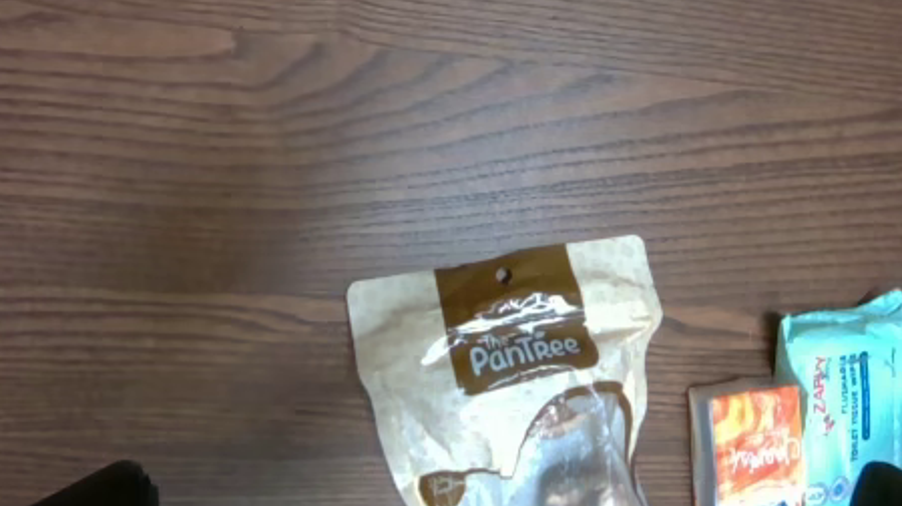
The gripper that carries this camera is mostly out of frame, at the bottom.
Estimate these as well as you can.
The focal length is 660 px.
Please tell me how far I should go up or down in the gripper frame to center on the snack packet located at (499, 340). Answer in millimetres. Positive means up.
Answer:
-95
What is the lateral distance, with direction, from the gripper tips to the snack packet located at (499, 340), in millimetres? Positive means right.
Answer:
5
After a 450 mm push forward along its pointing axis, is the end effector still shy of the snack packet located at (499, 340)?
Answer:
No
